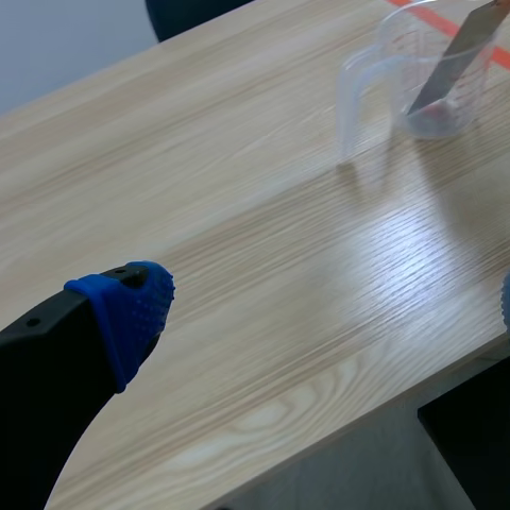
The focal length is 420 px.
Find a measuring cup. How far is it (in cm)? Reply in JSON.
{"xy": [400, 34], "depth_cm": 35.4}
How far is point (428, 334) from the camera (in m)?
0.270
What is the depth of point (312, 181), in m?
0.372
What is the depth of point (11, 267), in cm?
39.0
